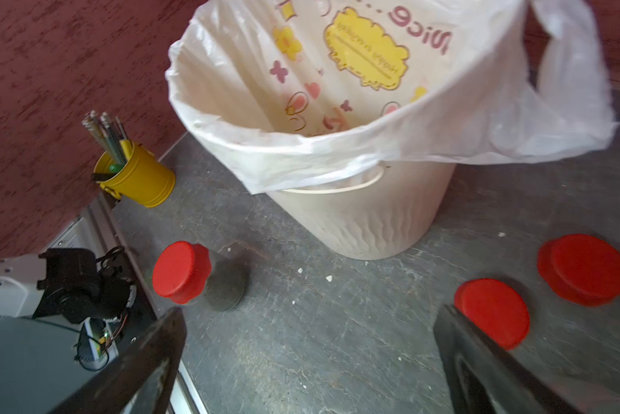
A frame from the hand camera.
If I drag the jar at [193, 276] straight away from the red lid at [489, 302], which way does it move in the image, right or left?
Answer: left
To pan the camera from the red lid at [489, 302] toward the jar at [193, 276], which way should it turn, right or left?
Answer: left
